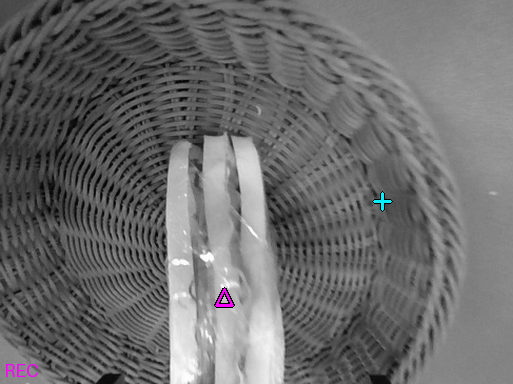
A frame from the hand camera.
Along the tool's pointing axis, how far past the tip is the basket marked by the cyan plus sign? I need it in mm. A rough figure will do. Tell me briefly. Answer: Approx. 80 mm.
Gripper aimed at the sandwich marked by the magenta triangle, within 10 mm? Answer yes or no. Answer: no
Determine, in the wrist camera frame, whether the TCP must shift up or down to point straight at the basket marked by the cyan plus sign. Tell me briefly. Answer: Up, in its own frame.
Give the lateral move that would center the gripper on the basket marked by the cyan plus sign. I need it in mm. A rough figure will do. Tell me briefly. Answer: About 71 mm right, I think.
